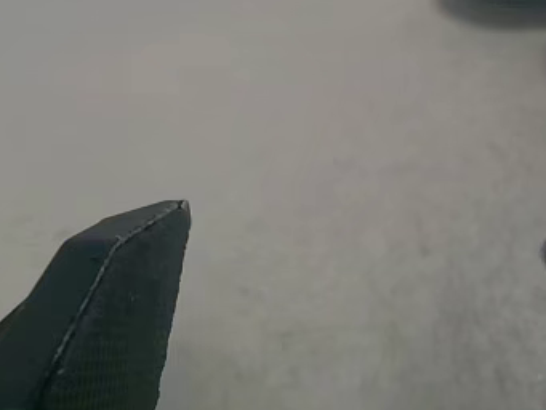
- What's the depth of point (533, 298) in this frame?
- Roughly 14.5 cm from the viewpoint.
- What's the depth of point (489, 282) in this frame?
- Roughly 14.9 cm from the viewpoint.
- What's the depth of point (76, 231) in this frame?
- Roughly 18.0 cm from the viewpoint.
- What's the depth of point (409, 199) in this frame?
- Roughly 17.3 cm from the viewpoint.
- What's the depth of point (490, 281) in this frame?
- Roughly 14.9 cm from the viewpoint.
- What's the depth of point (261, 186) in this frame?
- Roughly 18.4 cm from the viewpoint.
